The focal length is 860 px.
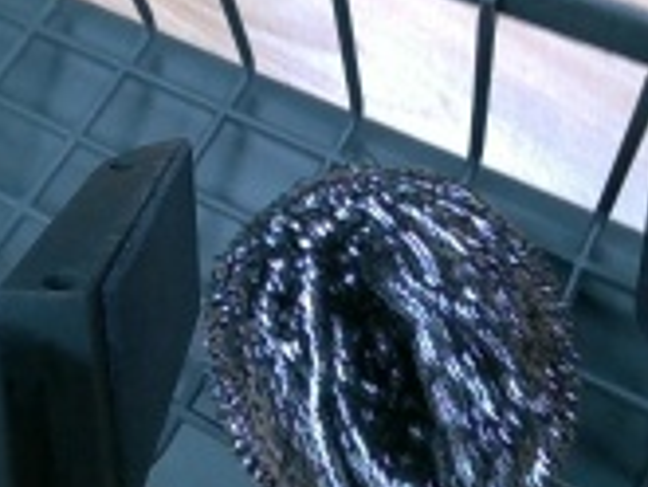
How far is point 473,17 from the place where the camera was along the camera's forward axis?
24.0 cm

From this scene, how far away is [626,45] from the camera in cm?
12.1

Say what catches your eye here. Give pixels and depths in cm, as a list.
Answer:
- steel wool scourer [398,363]: 10.5 cm

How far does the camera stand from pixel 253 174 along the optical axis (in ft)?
0.67

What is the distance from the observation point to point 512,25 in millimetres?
238

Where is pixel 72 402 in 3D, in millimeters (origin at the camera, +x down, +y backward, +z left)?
(13, -74, 21)

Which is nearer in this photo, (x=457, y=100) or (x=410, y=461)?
(x=410, y=461)

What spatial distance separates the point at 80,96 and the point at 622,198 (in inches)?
5.44

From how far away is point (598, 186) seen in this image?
0.22 metres

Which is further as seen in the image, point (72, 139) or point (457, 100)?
point (457, 100)

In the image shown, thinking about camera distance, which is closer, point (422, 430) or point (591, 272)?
point (422, 430)

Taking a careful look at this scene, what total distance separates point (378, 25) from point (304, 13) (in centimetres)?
2.3

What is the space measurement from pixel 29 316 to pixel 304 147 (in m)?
0.13

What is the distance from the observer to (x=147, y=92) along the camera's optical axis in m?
0.21

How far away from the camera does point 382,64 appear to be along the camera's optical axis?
239 mm

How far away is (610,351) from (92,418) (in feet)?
0.40

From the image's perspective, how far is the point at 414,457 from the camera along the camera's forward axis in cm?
10.2

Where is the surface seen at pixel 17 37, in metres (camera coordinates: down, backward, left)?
(-0.052, -0.214, 0.077)
